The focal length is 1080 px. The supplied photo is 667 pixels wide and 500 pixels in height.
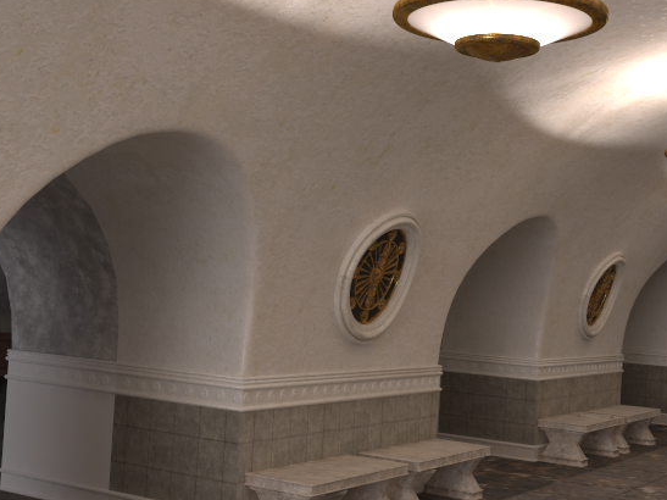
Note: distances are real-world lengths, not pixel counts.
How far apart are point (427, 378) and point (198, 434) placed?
10.1ft

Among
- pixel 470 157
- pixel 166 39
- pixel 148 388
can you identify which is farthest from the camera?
pixel 470 157

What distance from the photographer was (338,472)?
8.43 metres

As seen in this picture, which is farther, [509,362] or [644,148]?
[509,362]

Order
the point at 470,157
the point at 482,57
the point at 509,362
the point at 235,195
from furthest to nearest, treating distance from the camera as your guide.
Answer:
the point at 509,362 → the point at 470,157 → the point at 235,195 → the point at 482,57

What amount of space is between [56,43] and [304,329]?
3863 millimetres

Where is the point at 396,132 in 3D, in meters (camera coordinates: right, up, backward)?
(0.49, 0.91, -8.36)

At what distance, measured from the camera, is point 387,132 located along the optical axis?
27.1 ft

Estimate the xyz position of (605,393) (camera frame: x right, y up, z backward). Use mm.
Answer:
(3824, -2018, -15364)

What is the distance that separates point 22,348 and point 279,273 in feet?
8.74

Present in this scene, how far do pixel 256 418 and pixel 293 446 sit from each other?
0.59 m

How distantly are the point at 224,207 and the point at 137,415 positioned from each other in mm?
2002

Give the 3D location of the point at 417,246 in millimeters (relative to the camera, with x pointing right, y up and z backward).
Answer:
(751, 27, -9713)

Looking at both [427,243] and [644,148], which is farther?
[644,148]

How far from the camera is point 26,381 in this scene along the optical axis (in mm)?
9292

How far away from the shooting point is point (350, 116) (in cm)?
776

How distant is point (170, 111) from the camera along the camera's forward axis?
21.1 ft

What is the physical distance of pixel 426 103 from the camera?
8.25 m

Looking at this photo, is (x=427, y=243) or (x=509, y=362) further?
(x=509, y=362)

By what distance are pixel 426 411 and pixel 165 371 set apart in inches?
125

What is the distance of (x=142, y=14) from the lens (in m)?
5.65

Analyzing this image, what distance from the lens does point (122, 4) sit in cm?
551

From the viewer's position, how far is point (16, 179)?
19.1ft
